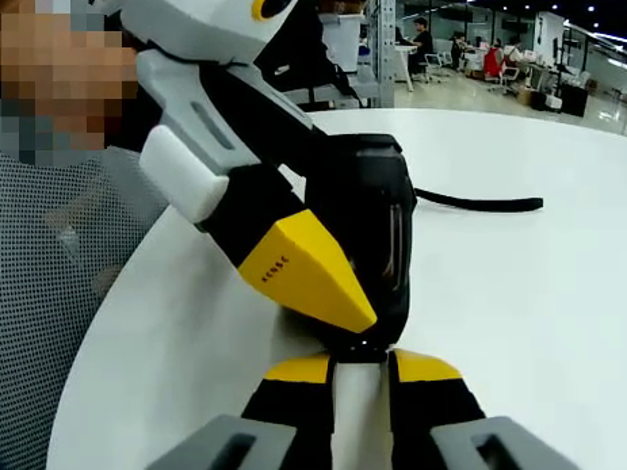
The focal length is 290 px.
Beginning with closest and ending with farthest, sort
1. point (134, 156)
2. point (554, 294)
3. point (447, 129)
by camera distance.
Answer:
point (554, 294), point (134, 156), point (447, 129)

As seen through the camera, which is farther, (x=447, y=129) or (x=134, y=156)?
(x=447, y=129)

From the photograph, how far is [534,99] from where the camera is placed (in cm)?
293.3

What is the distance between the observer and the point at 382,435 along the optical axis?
99 millimetres

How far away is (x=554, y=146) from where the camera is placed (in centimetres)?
29.7

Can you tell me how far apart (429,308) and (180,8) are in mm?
184

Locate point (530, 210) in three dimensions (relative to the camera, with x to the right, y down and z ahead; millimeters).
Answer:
(185, -19, 195)

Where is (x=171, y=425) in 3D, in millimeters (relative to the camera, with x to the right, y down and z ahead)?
(-77, 95, 108)

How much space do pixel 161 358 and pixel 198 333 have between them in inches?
1.14

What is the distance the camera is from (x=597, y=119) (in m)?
2.522

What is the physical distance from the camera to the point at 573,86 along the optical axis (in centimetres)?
256.4

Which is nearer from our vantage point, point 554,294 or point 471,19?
point 554,294

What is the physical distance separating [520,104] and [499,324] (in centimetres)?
453.3

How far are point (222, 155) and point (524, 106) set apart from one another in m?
4.656

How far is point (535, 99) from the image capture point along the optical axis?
292.0 cm

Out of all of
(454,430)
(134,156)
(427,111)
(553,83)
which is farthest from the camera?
(553,83)

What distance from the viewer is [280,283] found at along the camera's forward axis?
9.0cm

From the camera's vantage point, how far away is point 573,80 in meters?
2.657

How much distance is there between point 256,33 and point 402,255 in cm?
12.3

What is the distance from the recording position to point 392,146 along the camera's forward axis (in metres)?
0.115

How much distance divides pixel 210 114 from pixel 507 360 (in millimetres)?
173

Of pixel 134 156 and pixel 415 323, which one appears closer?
pixel 415 323

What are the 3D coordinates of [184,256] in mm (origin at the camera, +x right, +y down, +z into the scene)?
(-101, 18, 207)
